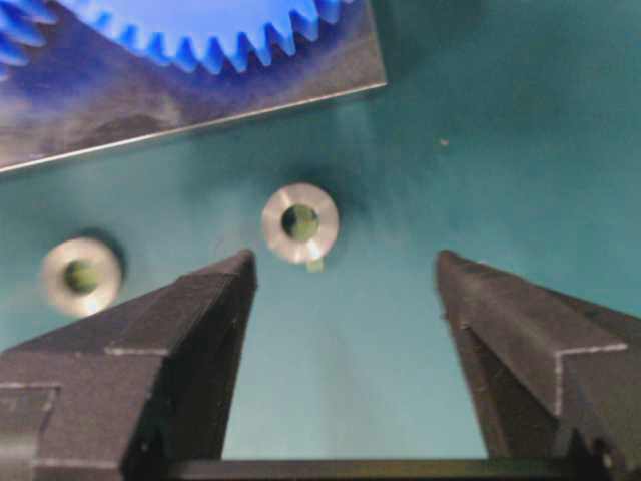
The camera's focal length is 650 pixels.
(1) Depth to the washer near x=299, y=221, please. In meters, please. Digits only.
Solution: 0.208
(2) In this picture, how far from the camera is the point at x=546, y=132 in meters? Digits only.
Solution: 0.207
(3) Depth to the point at x=66, y=210, please. In meters, please. Digits only.
Solution: 0.207
(4) I want to know how far the point at x=273, y=20 is from the camera. In meters, please. Digits only.
Solution: 0.138
(5) Figure out the depth difference between the point at x=376, y=445 and the closer point at x=96, y=147
In meters, please. Digits only.
Solution: 0.035
(6) So how far is the point at x=273, y=20 from the washer near x=299, y=221 in meters? Digits only.
Solution: 0.080
(7) Report the depth value at the point at x=354, y=154. In meters, please. Digits only.
Solution: 0.207
(8) What is the depth value of the point at x=574, y=146 in meters? Digits only.
Solution: 0.208
